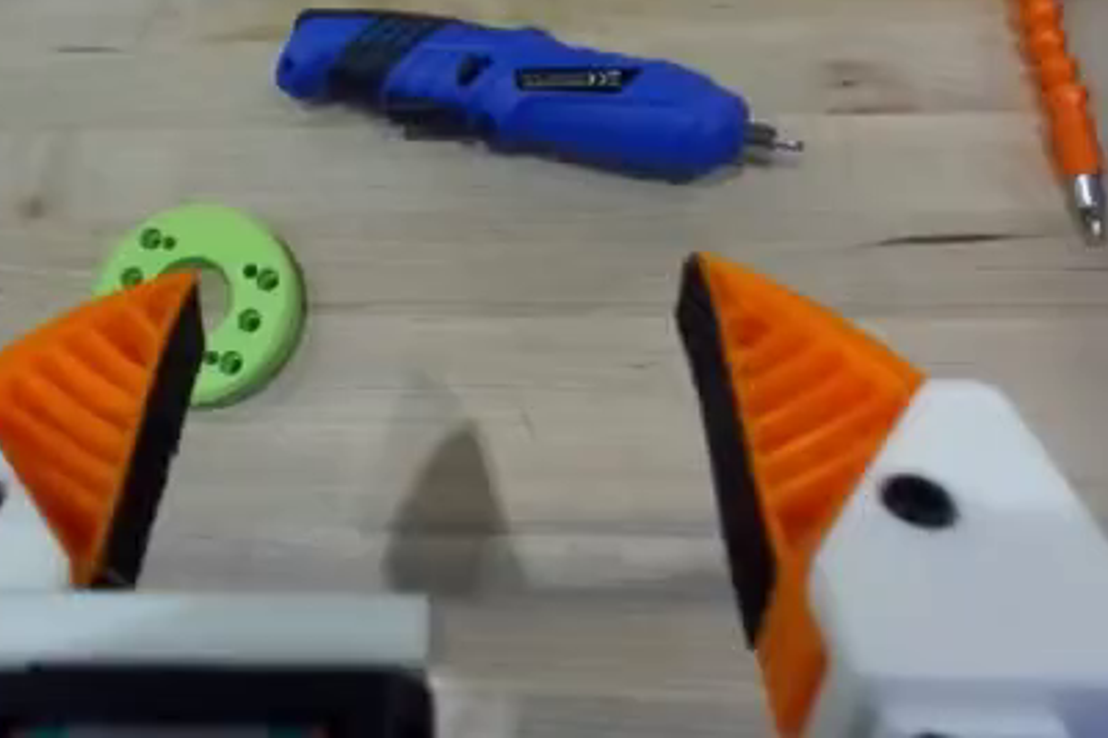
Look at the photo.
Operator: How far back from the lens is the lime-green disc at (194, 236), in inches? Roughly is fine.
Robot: approximately 17 inches
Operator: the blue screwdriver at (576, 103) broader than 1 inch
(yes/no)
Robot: yes
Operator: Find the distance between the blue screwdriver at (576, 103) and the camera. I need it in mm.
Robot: approximately 416 millimetres
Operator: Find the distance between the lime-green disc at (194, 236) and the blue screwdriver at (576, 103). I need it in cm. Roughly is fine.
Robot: approximately 17 centimetres
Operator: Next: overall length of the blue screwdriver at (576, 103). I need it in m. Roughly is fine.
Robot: approximately 0.22 metres
